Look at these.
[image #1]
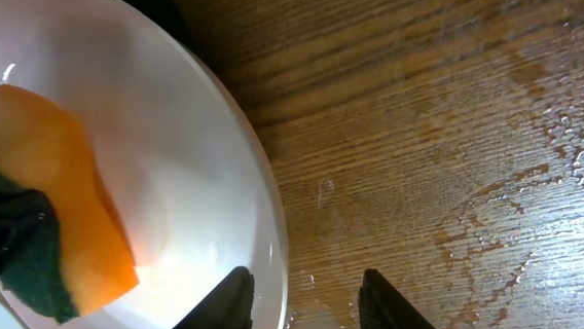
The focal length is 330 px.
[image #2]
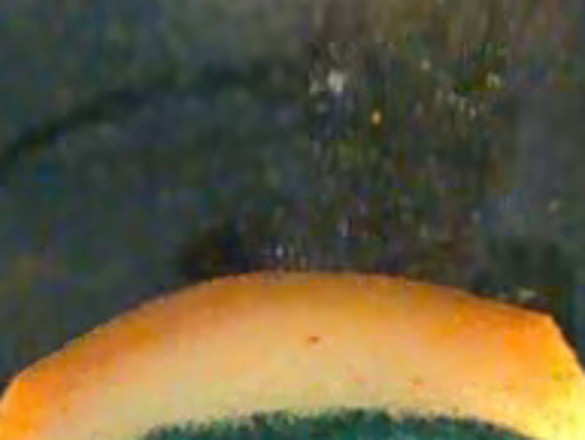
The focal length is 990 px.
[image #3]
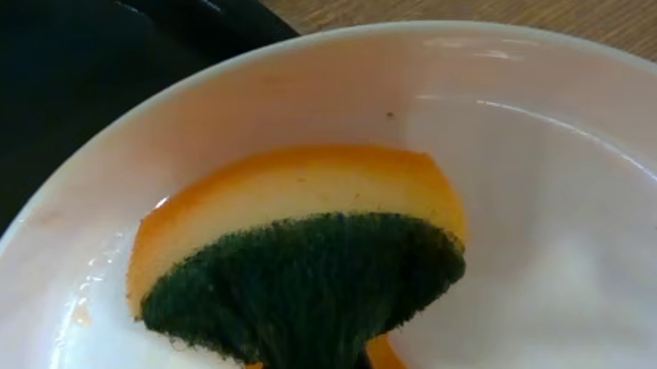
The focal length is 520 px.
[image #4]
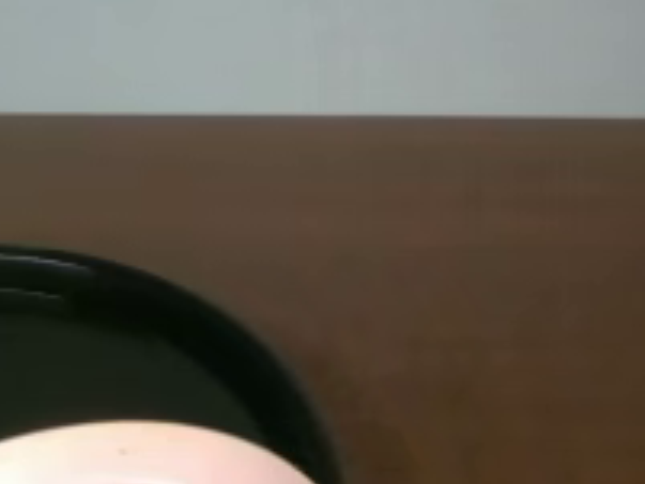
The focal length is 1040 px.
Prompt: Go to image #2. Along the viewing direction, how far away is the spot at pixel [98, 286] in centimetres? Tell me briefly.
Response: Depth: 14.0 cm.

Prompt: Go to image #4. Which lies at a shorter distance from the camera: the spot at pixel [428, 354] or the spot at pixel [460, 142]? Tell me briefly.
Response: the spot at pixel [428, 354]

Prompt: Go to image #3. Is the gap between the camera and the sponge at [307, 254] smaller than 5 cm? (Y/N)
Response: N

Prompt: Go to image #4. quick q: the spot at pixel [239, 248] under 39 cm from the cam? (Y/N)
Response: N

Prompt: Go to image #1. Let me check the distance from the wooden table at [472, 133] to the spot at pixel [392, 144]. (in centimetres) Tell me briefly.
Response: 3.1 cm

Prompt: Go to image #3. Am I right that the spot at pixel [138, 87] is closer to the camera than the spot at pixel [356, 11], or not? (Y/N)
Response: Y

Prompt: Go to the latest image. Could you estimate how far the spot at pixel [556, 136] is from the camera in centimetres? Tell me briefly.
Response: 60.6 cm or so.

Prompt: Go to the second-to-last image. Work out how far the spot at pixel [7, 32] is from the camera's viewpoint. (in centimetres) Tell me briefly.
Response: Around 13.7 cm.

